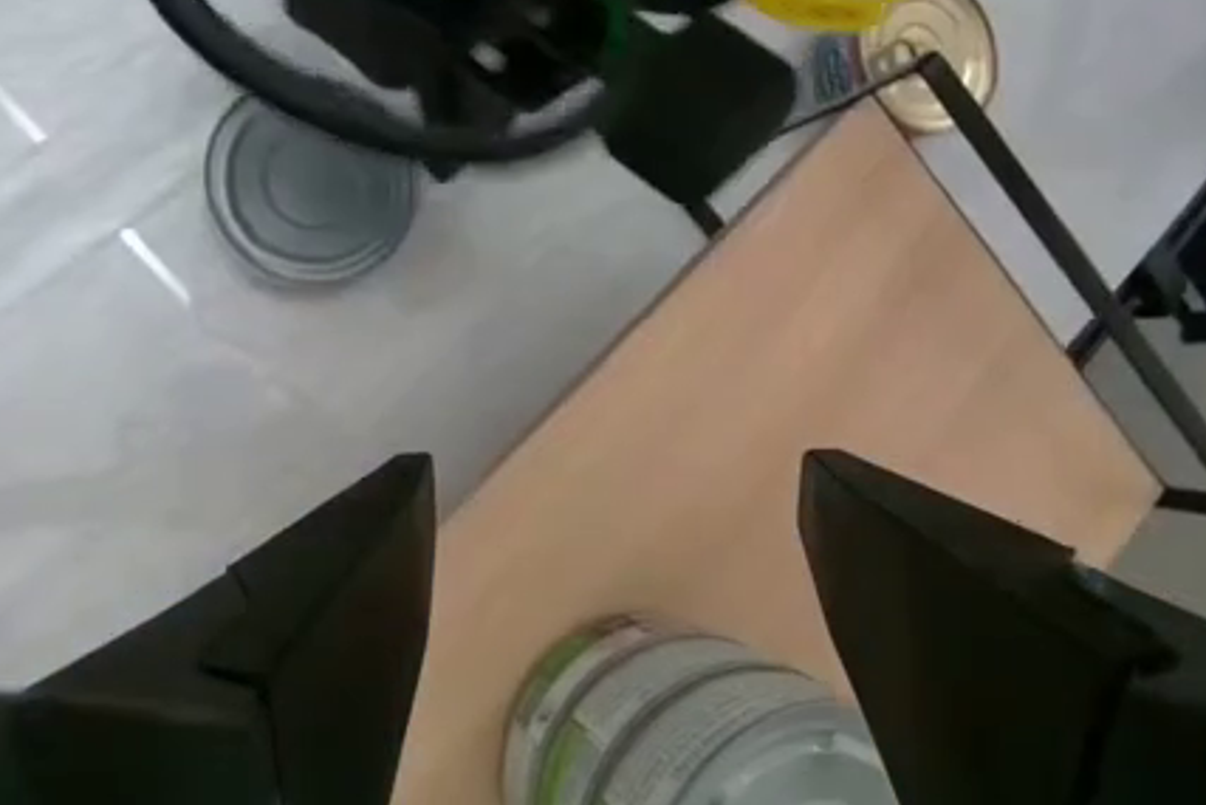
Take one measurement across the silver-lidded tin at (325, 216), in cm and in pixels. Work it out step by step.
Actual span ≈ 8.1 cm
Endpoints: (203, 168), (398, 245)
Span in the image = √((398 − 203)² + (245 − 168)²) = 210 px
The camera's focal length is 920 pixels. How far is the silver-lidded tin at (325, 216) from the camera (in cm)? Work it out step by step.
Distance = focal length × actual span / span in the image = 920 × 8.1 / 210 = 35.5 cm
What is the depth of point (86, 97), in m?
0.377
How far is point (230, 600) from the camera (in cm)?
6.8
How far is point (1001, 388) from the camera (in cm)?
32.9
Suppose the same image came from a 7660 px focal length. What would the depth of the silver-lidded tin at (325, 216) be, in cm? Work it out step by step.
Distance = focal length × actual span / span in the image = 7660 × 8.1 / 210 = 295.5 cm
